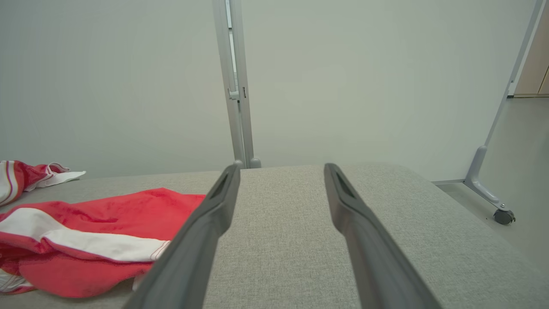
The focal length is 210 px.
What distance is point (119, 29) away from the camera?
1.956 feet

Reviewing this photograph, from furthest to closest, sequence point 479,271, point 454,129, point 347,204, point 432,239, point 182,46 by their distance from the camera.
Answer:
point 454,129 → point 182,46 → point 432,239 → point 479,271 → point 347,204

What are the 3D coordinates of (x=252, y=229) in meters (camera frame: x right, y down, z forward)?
(-0.031, 0.107, 0.301)

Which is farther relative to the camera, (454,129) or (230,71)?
(454,129)

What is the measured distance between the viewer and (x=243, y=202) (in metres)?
0.358

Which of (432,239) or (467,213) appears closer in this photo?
(432,239)

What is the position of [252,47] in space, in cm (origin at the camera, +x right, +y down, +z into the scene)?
(-6.7, -33.3, 65.4)

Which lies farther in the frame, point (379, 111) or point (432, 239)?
point (379, 111)

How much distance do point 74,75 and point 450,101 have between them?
129.1 centimetres

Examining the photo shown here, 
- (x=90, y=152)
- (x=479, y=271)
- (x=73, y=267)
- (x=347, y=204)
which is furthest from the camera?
(x=90, y=152)

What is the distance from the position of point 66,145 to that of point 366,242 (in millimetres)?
1022

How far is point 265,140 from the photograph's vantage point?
31.09 inches

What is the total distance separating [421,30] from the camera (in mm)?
659

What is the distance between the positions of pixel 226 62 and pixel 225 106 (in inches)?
5.44

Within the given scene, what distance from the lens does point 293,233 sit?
29.3 centimetres

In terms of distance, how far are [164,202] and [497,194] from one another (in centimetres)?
124.3

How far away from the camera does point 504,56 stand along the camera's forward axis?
70.5cm

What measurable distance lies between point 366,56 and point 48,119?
43.06 inches

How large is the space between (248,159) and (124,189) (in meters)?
0.451

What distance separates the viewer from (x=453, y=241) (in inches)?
10.97

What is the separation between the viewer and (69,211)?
0.254 metres

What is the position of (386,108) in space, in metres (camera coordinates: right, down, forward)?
(0.406, -0.167, 0.764)

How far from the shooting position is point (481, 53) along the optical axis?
70.0cm
